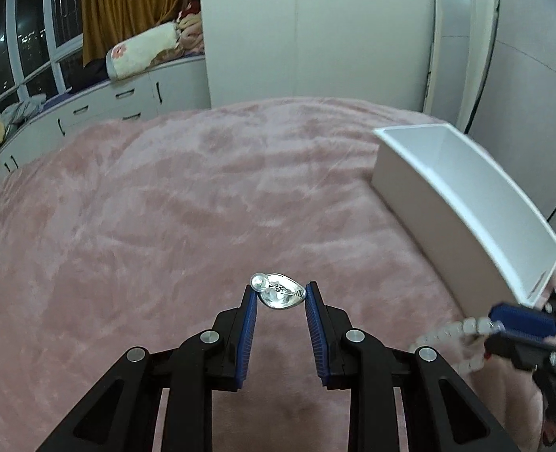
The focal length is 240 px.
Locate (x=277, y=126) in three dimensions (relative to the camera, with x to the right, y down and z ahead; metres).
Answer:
(-0.001, -0.200, 0.462)

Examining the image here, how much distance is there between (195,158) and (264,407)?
383 millimetres

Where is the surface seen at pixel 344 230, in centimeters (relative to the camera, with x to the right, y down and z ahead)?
(8.5, 0.6, 30.1)

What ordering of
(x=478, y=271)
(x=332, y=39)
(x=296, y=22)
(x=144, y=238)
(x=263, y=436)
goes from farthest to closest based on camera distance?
(x=332, y=39) > (x=296, y=22) > (x=144, y=238) > (x=478, y=271) > (x=263, y=436)

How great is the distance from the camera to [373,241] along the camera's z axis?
28.9 centimetres

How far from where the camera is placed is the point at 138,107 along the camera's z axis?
1.174 m

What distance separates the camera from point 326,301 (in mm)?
241

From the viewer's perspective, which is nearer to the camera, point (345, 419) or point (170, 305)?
point (345, 419)

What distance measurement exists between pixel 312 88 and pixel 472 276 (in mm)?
1178

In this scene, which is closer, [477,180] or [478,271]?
[478,271]

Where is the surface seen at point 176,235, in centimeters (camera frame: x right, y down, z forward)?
(-12.7, 1.1, 28.7)

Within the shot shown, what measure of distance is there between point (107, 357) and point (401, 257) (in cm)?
34.9

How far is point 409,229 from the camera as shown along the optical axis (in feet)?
0.985

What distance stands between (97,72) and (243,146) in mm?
1481

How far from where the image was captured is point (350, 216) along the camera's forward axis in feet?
1.039

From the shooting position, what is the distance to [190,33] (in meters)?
0.950

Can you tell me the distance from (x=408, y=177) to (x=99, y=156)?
1.837 ft

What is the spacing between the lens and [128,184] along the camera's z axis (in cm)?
33.9

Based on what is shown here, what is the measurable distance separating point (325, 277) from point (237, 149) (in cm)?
27.5

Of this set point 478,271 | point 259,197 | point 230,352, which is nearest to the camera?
point 230,352

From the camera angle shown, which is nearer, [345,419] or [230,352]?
[230,352]

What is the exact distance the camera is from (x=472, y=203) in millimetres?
314

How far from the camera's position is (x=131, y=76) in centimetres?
101.5
